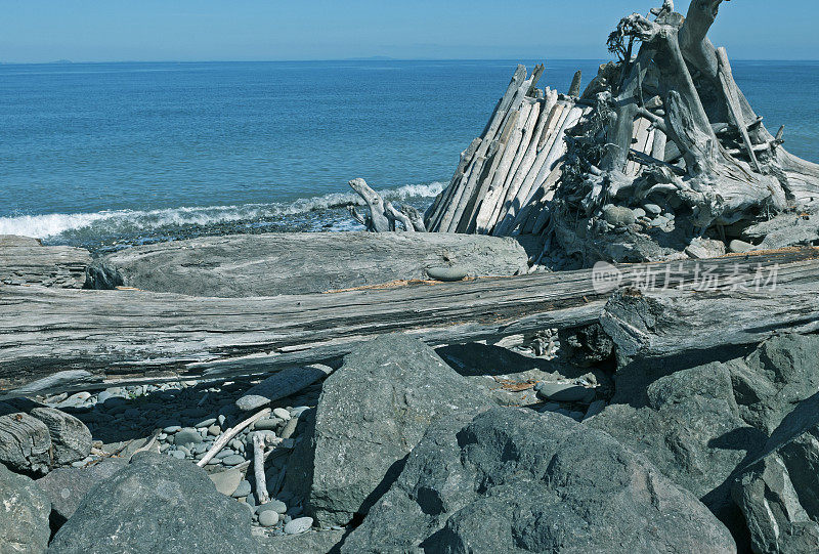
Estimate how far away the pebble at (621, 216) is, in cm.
664.5
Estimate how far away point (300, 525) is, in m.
3.547
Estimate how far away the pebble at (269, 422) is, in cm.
466.0
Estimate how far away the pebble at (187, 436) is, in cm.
462.9
